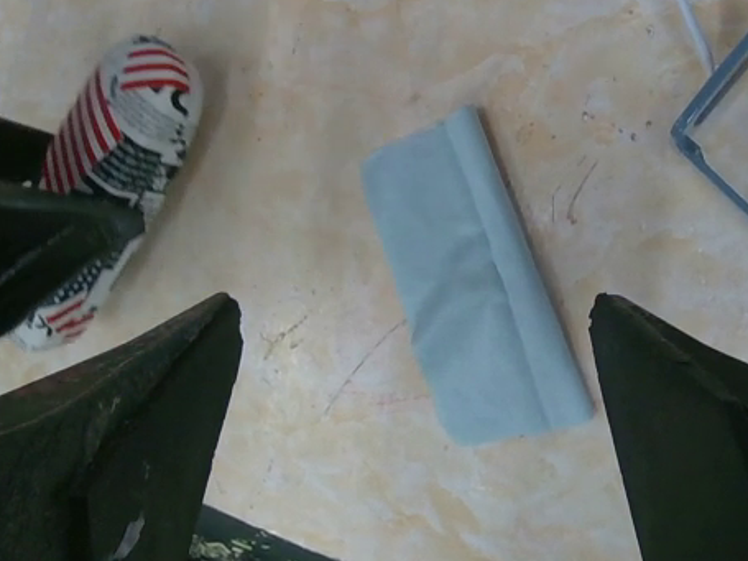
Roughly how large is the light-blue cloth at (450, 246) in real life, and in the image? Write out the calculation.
Actual size ≈ 13.6 cm
Edge pixels: (407, 137), (524, 432)
Size in pixels = √((524 - 407)² + (432 - 137)²) = 317 px
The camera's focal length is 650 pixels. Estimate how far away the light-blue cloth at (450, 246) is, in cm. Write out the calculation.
Depth = focal length × actual size / size in pixels = 650 × 13.6 / 317 = 27.9 cm
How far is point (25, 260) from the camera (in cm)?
24.7
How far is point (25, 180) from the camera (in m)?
0.30
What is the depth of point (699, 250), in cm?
24.8
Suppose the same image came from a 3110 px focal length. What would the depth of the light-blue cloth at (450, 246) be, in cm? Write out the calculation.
Depth = focal length × actual size / size in pixels = 3110 × 13.6 / 317 = 133.4 cm
